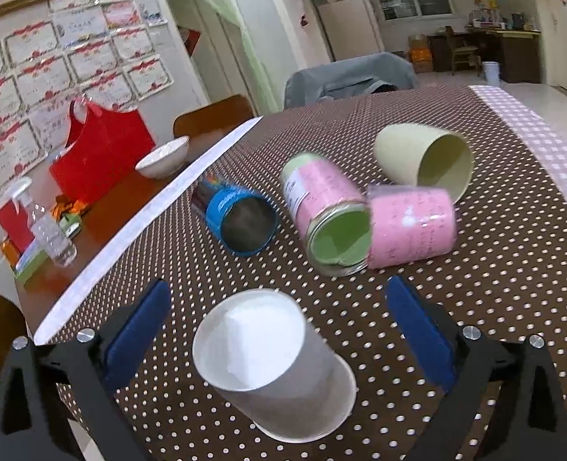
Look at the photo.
- Ranking pixel (498,117) and pixel (393,34) by distance from the camera, which comes out farther?
= pixel (393,34)
- Ranking pixel (199,132) and pixel (287,358) by distance from the camera, which comes out farther?
= pixel (199,132)
- Ranking pixel (313,285) and pixel (186,226) by distance from the camera, which comes out farther?
= pixel (186,226)
- How far does the camera sit from pixel (410,417)? Measure in meters. Just the number.
= 0.118
